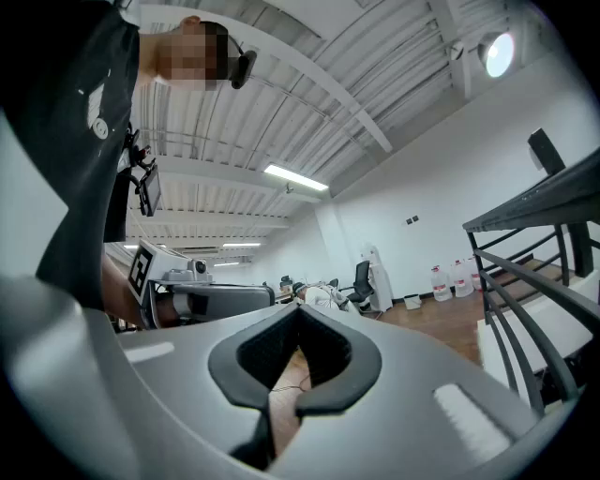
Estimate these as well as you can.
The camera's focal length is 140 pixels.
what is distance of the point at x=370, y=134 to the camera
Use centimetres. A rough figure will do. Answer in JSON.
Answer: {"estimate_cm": 200}
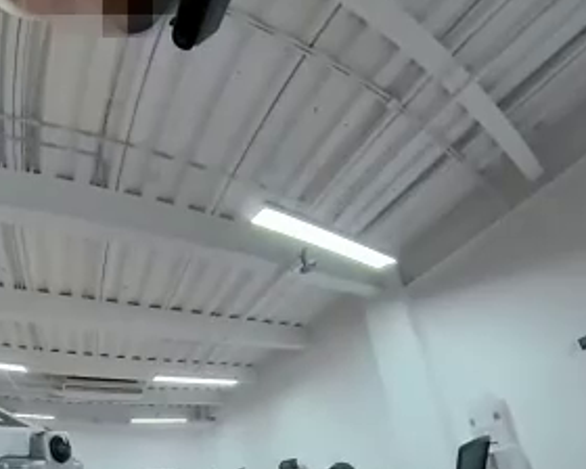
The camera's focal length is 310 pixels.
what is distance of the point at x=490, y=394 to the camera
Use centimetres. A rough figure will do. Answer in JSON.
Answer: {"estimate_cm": 193}
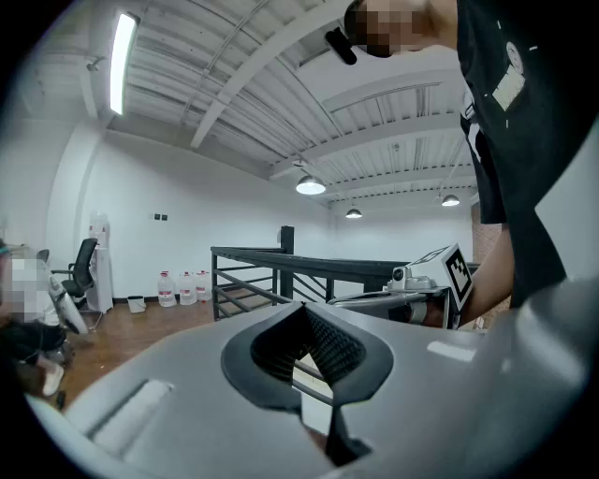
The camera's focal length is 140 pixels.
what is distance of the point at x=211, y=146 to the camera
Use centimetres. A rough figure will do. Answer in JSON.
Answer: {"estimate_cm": 211}
